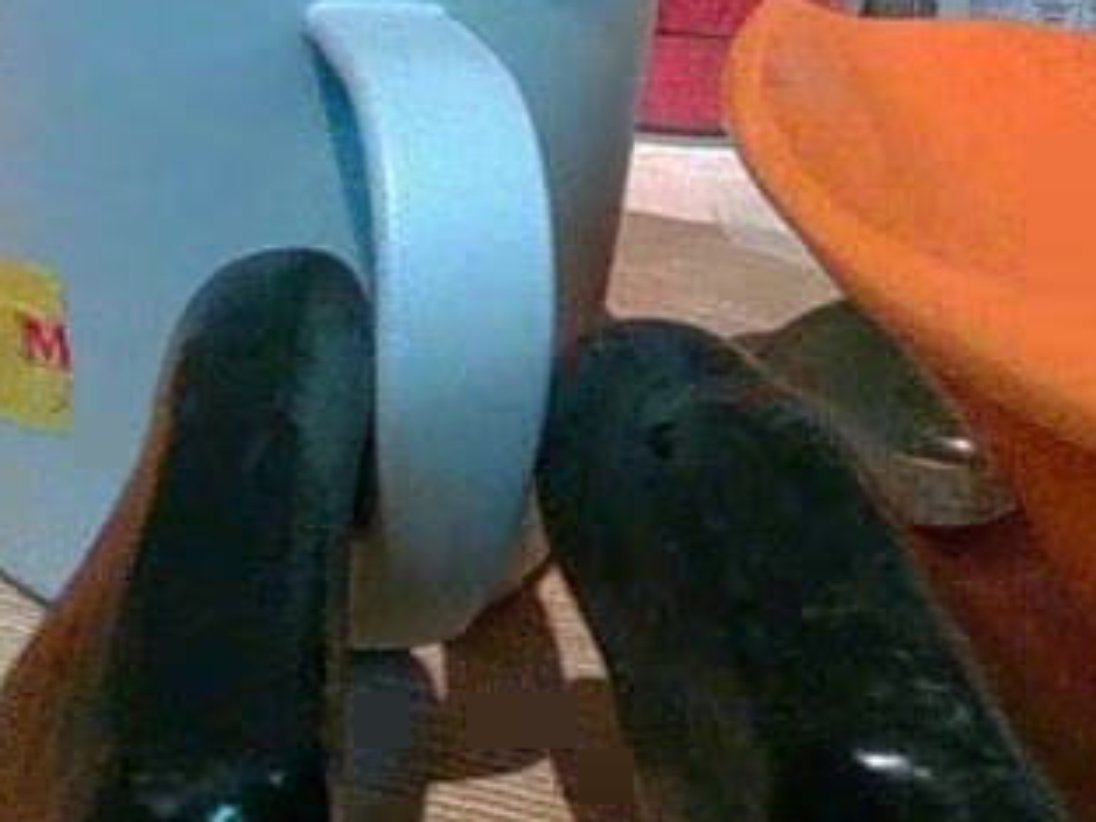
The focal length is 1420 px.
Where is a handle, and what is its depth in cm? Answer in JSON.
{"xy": [439, 281], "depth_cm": 9.5}
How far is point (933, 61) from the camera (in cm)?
18.4
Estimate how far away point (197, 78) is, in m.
0.12
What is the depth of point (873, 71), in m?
0.18
